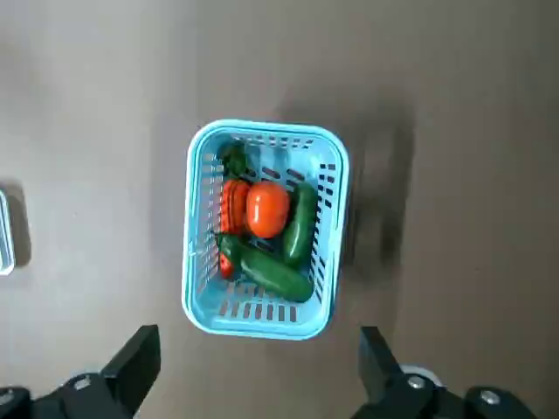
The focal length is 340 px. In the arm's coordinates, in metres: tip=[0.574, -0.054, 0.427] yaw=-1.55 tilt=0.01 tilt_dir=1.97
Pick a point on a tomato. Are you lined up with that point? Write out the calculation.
Tomato: at (266, 209)
Where the gripper would land: (277, 219)
Error right in the image ≈ -0.015 m
Error up in the image ≈ 0.015 m
Image right, in the arm's axes = (cos(yaw), sin(yaw)) = (cos(-1.55), sin(-1.55)) = (0.021, -1.000)
Image up, in the arm's axes = (-sin(yaw), cos(yaw)) = (1.000, 0.021)
Move = error right · image right + error up · image up = -0.015 · (0.021, -1.000) + 0.015 · (1.000, 0.021) = (0.015, 0.015) m
New position = tip + move = (0.574, -0.054) + (0.015, 0.015) = (0.589, -0.039) m
Length of the move = √(0.015² + 0.015²) = 0.021 m
Lined up (within 0.02 m)? 0.021 ≥ 0.02, so no
